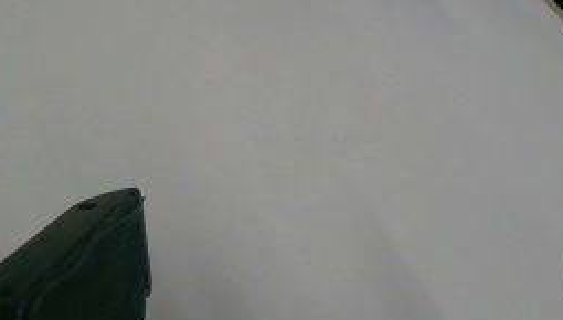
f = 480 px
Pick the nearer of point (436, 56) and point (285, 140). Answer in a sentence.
Between point (436, 56) and point (285, 140), the one more in the foreground is point (285, 140).

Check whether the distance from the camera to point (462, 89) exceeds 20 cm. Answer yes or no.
yes

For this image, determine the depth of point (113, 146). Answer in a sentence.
Along the camera's viewing axis, point (113, 146) is 15.4 cm out.

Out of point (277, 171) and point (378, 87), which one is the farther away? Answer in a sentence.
Seen from the camera, of point (277, 171) and point (378, 87) the further one is point (378, 87).

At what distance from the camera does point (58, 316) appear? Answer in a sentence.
Point (58, 316) lies at roughly 6.4 cm from the camera.

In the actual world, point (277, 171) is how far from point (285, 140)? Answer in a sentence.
Going straight from point (277, 171) to point (285, 140) covers 1.6 cm.

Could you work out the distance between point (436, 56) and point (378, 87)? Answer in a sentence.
The actual distance between point (436, 56) and point (378, 87) is close to 6.5 cm.

